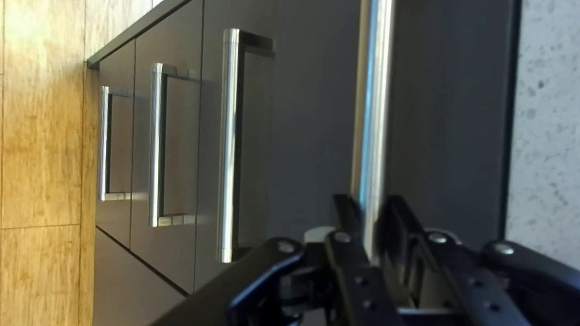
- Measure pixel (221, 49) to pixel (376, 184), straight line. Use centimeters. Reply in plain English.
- The straight-line distance between pixel (221, 49) and pixel (376, 184) is 26.3 cm.
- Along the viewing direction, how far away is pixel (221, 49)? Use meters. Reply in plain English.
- Pixel (221, 49) has a depth from the camera of 0.373 m.
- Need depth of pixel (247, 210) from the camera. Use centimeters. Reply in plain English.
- Along the camera's viewing axis, pixel (247, 210) is 32.2 cm out.
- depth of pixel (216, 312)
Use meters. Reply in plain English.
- The distance from the camera to pixel (216, 312) is 0.091 m.
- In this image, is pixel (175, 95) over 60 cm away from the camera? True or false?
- False
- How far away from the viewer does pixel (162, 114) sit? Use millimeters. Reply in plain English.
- The distance between the lens and pixel (162, 114) is 429 mm.
